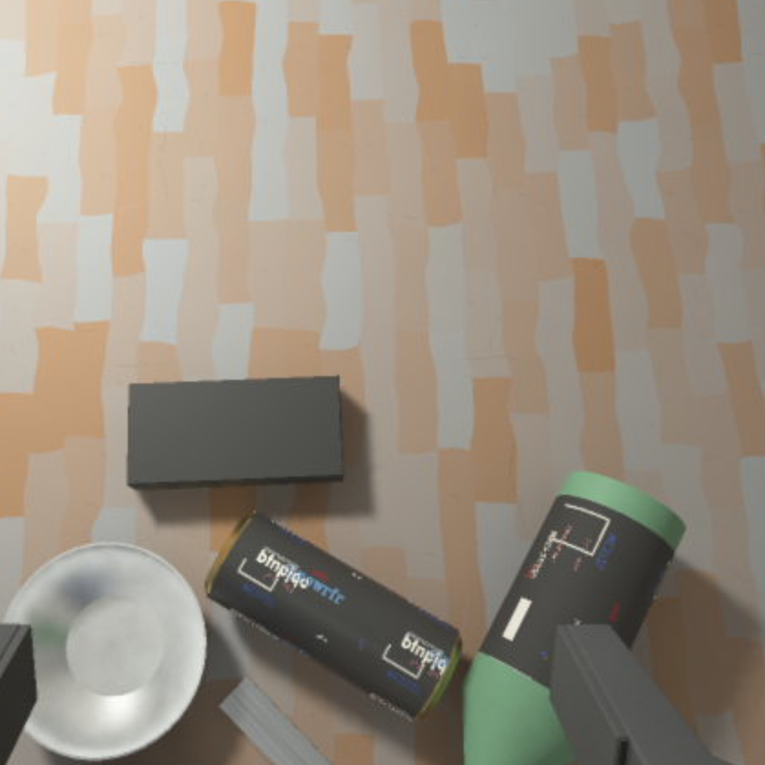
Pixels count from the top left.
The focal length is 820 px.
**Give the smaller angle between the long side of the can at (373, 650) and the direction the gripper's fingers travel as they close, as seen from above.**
30°.

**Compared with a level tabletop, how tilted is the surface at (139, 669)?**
0°.

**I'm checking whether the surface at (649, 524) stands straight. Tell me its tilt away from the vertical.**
77°.

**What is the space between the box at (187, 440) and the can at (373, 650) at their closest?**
0.7 inches.

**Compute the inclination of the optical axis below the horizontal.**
74°.

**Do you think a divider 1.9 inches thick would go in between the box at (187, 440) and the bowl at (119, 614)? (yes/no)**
No.

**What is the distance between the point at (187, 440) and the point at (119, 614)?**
4.1 inches.

